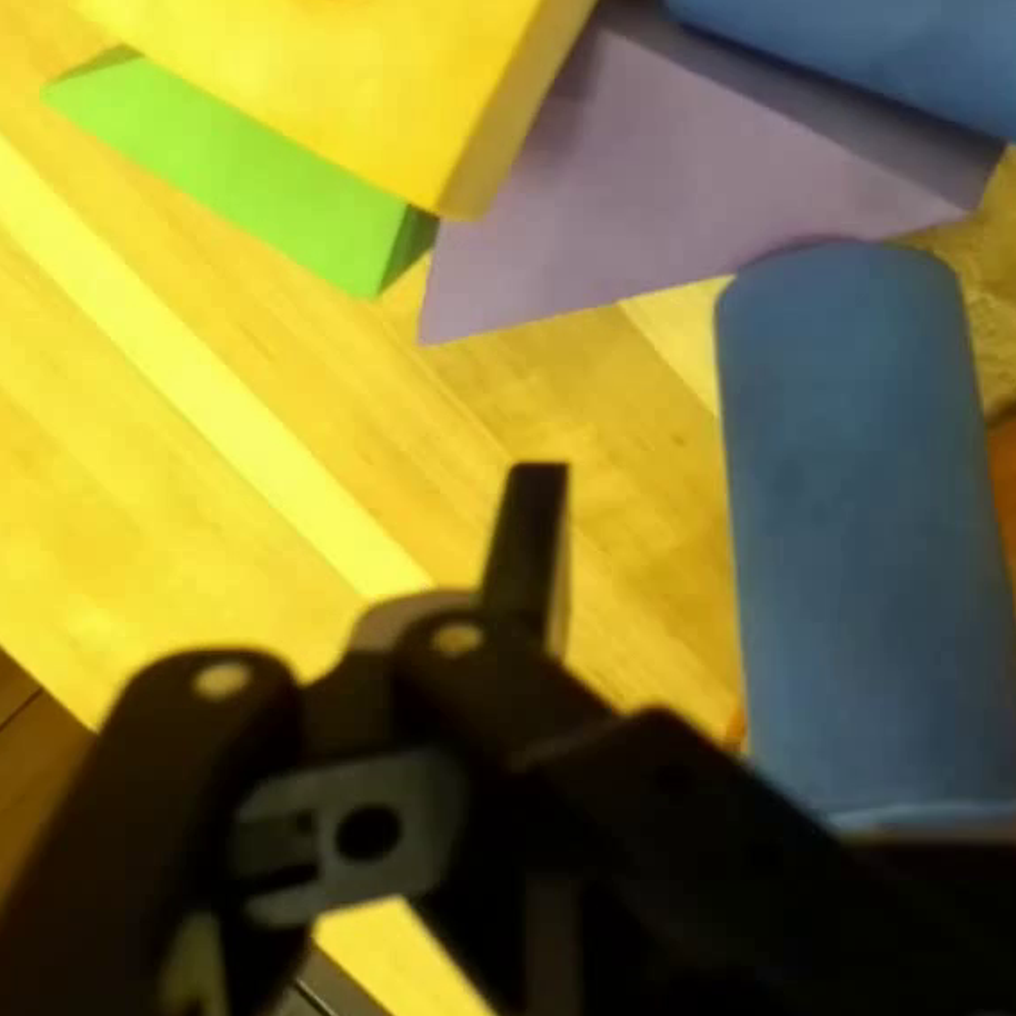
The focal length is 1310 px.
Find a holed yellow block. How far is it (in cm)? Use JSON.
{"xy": [394, 72], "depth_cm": 17.4}
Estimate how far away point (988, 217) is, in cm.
21.5
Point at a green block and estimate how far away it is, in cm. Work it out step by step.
Location: (331, 220)
Edges: (64, 75), (409, 264)
Apparent size = sqrt((409 - 64)^2 + (264 - 75)^2) = 393 px
Physical size: about 7.0 cm
Distance = focal length * physical size / apparent size = 1310 * 7.0 / 393 = 23.3 cm
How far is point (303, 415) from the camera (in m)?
0.315
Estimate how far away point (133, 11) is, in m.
0.191
